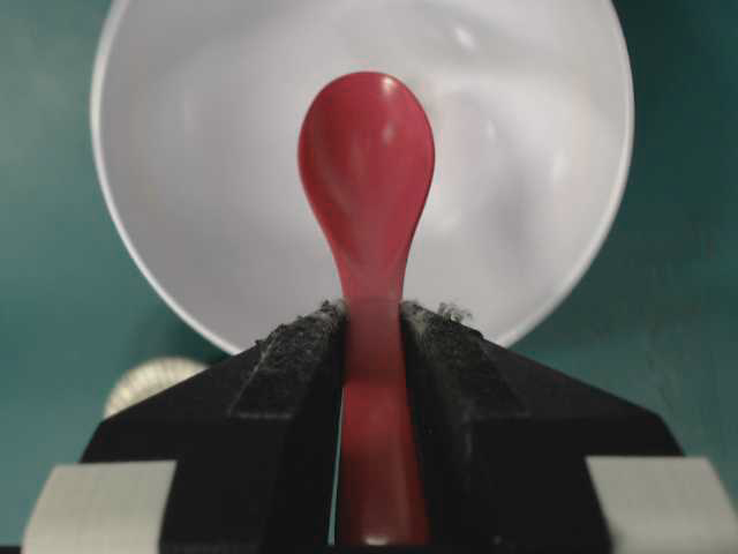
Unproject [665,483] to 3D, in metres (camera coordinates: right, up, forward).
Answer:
(0.031, -0.020, 0.077)

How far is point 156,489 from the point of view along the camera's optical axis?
0.076 meters

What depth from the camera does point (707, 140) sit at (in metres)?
0.267

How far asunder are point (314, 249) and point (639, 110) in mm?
128

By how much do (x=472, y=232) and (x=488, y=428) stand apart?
0.613ft

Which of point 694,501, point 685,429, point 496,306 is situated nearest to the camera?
point 694,501

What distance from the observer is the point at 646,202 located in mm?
273

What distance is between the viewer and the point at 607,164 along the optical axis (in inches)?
8.60

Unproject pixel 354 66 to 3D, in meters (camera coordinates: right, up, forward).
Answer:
(-0.004, 0.081, 0.275)

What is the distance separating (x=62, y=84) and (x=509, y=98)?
18.1cm

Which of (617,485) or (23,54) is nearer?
(617,485)

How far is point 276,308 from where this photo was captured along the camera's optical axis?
26.0 centimetres

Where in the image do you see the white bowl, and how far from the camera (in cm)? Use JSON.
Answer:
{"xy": [531, 231], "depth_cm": 24.4}

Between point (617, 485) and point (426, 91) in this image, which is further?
point (426, 91)

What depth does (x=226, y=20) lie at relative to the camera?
25.4 centimetres

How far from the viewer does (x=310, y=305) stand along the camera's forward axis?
265mm

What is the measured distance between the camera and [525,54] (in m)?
0.246

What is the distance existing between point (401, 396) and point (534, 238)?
0.361 ft
